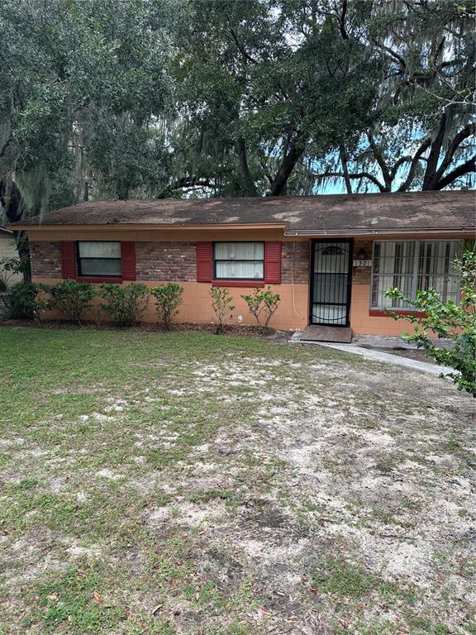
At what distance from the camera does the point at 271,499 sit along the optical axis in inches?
118

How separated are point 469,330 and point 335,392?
207cm

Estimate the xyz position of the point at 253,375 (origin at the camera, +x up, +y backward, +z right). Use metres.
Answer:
(-0.84, -6.10, 0.22)

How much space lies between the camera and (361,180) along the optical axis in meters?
16.7

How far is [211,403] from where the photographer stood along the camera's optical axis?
4891 millimetres

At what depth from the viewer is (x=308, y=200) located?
11.1 m

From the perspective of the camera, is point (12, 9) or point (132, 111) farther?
point (132, 111)

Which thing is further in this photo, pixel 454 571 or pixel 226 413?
pixel 226 413

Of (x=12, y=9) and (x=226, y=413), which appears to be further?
(x=12, y=9)

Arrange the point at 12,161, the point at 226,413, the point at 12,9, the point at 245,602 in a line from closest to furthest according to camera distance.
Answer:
the point at 245,602
the point at 226,413
the point at 12,9
the point at 12,161

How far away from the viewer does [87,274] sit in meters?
10.9

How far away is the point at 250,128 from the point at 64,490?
11301mm

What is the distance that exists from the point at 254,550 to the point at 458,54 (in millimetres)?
13861

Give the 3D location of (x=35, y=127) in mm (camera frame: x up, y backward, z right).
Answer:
(2882, -6438, -3083)

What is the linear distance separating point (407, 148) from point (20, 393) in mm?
14549

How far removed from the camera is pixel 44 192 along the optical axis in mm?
9516

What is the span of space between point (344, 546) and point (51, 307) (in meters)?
9.49

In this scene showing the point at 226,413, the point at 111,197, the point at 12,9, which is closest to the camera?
the point at 226,413

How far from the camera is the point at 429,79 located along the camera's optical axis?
12266 millimetres

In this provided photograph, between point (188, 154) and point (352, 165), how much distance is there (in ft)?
20.5

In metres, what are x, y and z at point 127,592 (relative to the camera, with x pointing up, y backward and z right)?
(-1.40, -2.15, -0.56)

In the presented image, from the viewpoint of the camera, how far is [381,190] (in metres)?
16.4

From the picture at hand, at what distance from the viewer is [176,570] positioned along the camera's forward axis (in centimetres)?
231
